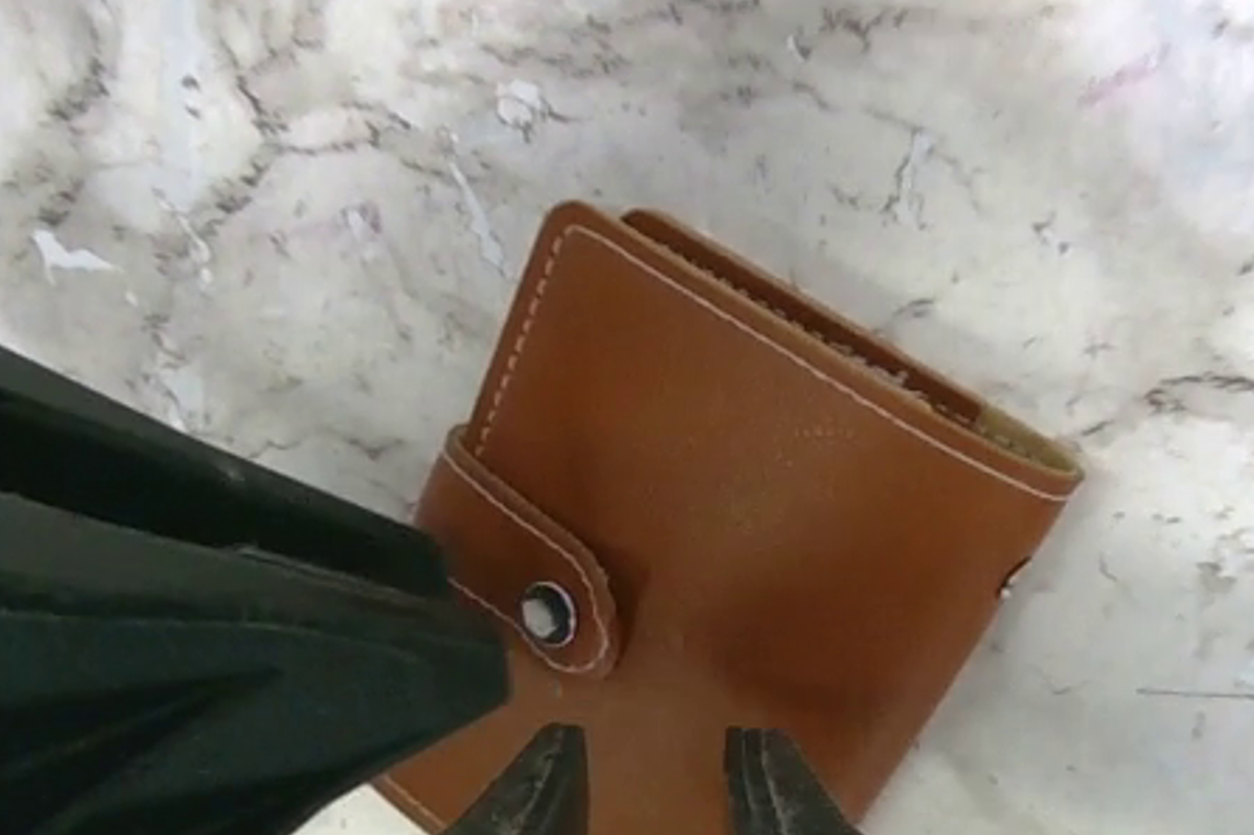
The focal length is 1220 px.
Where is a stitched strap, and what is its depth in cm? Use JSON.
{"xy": [510, 549], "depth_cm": 17.6}
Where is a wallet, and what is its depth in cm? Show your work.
Position in the image: (735, 510)
Edge pixels: (435, 465), (907, 748)
Size in the image = sqrt((907 - 435)^2 + (748 - 465)^2) = 550 px
True size: about 8.0 cm
Distance = focal length * true size / size in the image = 1220 * 8.0 / 550 = 17.7 cm
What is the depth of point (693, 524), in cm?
16.7
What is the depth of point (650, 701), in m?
0.178
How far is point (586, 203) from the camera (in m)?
0.162
